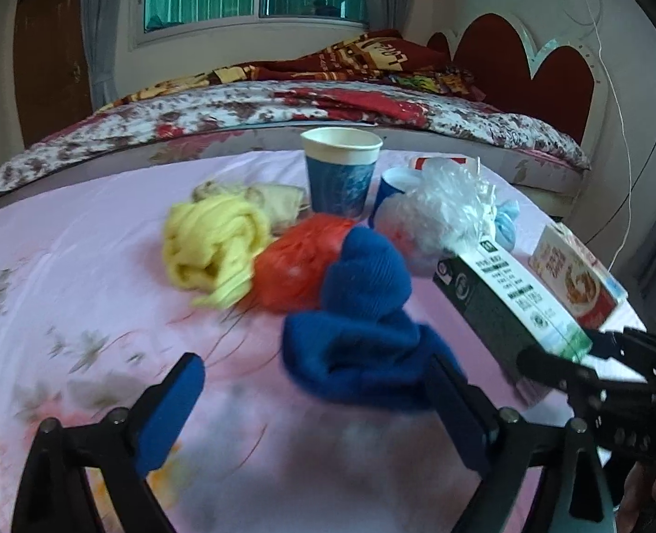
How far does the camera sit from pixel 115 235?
0.793 feet

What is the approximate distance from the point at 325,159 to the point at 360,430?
20.1cm

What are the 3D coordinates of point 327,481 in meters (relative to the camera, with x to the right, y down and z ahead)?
(0.001, 0.101, 0.106)

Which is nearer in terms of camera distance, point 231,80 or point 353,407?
point 353,407

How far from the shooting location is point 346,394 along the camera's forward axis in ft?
0.436

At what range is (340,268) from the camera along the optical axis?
0.143m

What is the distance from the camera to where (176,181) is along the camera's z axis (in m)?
0.345

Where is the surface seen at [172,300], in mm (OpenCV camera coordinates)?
(-113, 24, 184)

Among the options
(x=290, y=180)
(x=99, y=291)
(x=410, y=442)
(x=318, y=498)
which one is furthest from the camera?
(x=290, y=180)

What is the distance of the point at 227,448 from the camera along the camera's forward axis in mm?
114

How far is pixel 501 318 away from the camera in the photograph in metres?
0.153

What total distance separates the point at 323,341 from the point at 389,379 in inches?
1.64

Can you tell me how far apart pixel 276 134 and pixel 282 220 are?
314 mm

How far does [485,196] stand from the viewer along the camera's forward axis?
20.7 cm

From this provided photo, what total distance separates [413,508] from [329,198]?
0.240 meters

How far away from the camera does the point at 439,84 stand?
109.7cm

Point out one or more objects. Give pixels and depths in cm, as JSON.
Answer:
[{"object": "blue cloth", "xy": [362, 332], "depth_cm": 12.7}, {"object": "red bag", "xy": [302, 267], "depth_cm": 16.7}, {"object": "bed", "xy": [320, 105], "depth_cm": 47.7}, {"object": "yellow cloth", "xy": [214, 249], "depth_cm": 16.2}, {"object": "blue paper cup", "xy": [341, 170], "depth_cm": 22.9}]

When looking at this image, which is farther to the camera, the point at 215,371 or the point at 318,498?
the point at 215,371
